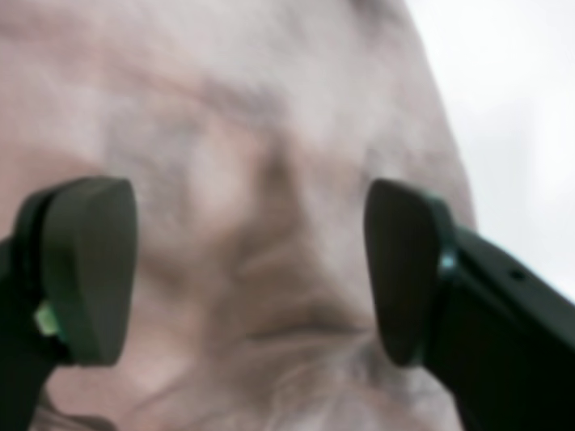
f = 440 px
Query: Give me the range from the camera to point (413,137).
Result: I'd say 16.8 centimeters.
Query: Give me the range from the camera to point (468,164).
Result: I'd say 17.1 centimeters.
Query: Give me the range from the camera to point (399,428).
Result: I'd say 15.8 centimeters.
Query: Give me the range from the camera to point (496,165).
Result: I'd say 17.2 centimeters.
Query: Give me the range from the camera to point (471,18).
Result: I'd say 17.5 centimeters.
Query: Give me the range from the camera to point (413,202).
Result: I'd say 9.1 centimeters.
